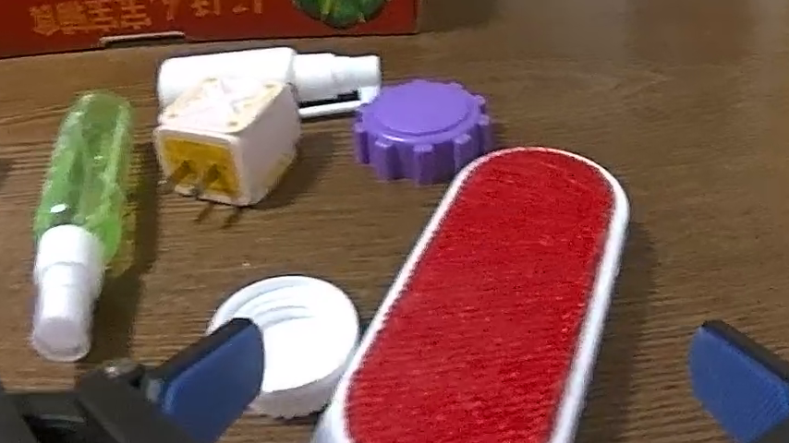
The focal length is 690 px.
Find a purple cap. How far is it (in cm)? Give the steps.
Pixel: (419, 125)
Edges: (354, 131), (492, 131)
Span in pixels = 492 - 354 = 138 px
Physical span ≈ 5.3 cm
Depth = focal length · physical span / span in pixels = 690 · 5.3 / 138 = 26.5 cm
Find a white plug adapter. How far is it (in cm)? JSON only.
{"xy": [225, 139], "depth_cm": 22.5}
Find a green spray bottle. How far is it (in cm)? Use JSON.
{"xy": [82, 213], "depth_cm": 19.8}
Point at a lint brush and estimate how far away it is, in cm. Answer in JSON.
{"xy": [493, 319], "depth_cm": 16.3}
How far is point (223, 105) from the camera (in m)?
0.240
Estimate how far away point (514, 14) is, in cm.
39.0
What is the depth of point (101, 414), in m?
0.071
